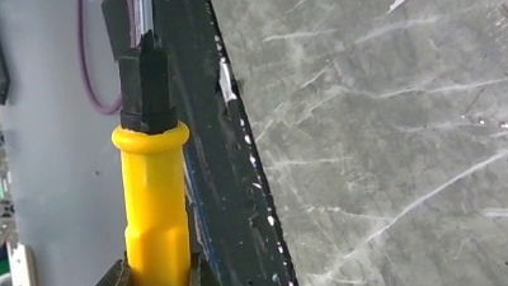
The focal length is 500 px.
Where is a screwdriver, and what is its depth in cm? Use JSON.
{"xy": [150, 136], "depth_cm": 11.8}
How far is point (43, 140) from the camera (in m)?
0.612
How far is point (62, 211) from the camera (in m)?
0.561
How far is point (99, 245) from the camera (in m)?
0.480
